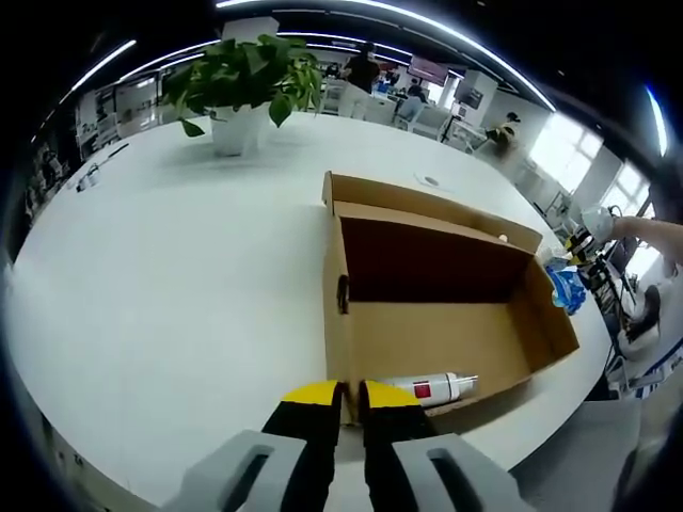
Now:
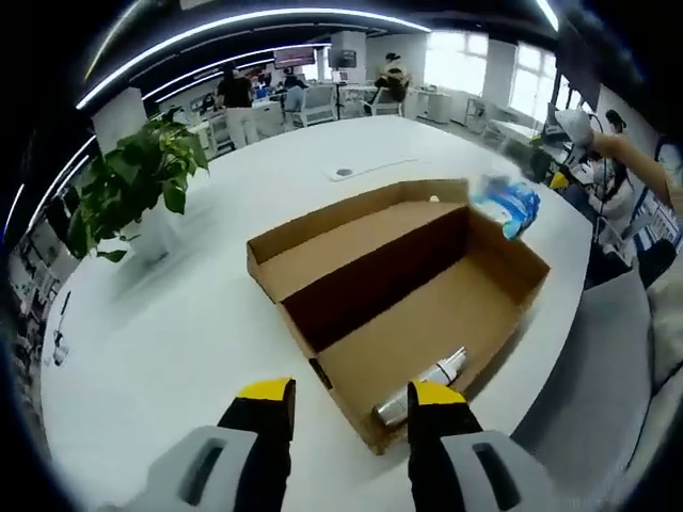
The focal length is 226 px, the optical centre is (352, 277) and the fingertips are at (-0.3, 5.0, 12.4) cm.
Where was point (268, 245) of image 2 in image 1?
[344, 189]
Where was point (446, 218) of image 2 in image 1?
[511, 252]
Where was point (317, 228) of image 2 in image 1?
[392, 202]
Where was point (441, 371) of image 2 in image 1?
[447, 385]
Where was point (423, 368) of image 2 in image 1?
[433, 372]
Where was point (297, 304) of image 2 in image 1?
[352, 232]
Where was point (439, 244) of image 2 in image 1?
[493, 274]
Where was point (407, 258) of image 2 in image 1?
[463, 265]
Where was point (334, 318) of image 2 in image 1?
[374, 276]
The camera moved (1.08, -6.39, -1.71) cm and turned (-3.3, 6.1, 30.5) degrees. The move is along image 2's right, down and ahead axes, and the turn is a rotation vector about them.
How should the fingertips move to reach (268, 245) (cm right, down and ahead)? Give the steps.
Same point in image 1: (344, 189)
Lens distortion: small
Corrected for the turn = (344, 189) rotated by (3.3, -6.1, -30.5) degrees = (271, 196)
Disparity in y = 196 - 245 = -49 px
Pixels from centre = 196 - 277 = -81 px
Depth = (focal length * move down - pixels from centre * move ahead) / disparity = (226 * (-6.39) - (-81) * (-1.71)) / (-49) = (-1444.14 - 138.51) / (-49) = -1582.65 / (-49) = 32.3 cm
Right of the camera ≈ -12.7 cm
Down from the camera ≈ -4.8 cm
Offset = (right, down, depth) - fingertips = (-12.7, -4.8, 32.3) - (-0.3, 5.0, 12.4) = (-12.4, -9.8, 19.9) cm
Is that point where the fingertips would close? no
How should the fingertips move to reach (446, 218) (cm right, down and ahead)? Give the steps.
Same point in image 1: (511, 252)
Lens distortion: too large to triangulate
Estimated depth ≈ 27.2 cm
Right of the camera ≈ 12.5 cm
Down from the camera ≈ -7.9 cm
Offset = (right, down, depth) - fingertips = (12.5, -7.9, 27.2) - (-0.3, 5.0, 12.4) = (12.8, -12.9, 14.8) cm
Is that point where the fingertips would close? no
